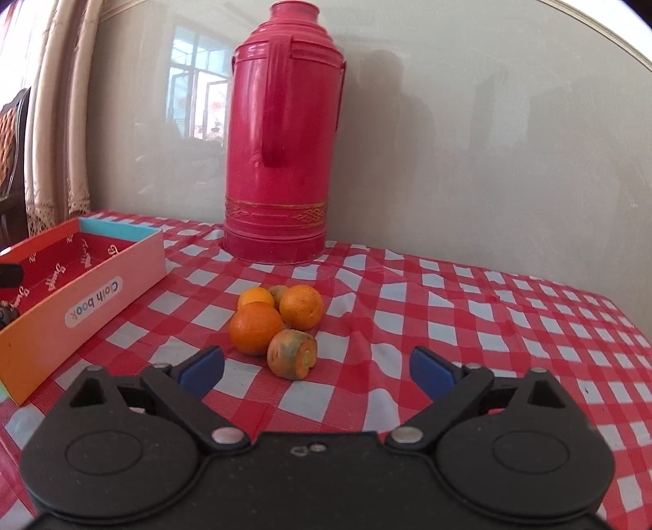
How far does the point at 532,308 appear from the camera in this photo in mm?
339

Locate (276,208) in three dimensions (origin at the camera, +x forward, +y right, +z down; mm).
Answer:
(367, -53, -83)

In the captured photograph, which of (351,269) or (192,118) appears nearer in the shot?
(351,269)

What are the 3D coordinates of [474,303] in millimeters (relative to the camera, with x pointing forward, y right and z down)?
(338, 192, 33)

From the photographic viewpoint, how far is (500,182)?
420mm

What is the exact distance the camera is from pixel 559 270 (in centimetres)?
43.9

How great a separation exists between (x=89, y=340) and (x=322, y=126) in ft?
1.15

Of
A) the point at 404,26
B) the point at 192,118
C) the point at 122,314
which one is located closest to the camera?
the point at 122,314

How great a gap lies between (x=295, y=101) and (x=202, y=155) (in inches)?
11.52

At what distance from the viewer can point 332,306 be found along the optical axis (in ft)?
1.01

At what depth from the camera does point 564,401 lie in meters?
0.06

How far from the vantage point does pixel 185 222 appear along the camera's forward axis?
52.2 centimetres

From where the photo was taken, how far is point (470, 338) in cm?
27.4

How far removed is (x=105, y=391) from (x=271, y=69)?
31.5cm

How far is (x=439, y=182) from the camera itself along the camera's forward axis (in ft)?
1.47

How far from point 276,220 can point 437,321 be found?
22.5 centimetres

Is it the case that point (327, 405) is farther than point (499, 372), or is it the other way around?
point (499, 372)

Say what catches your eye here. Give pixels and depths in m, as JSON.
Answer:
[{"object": "tall red thermos", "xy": [283, 135], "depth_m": 0.309}]
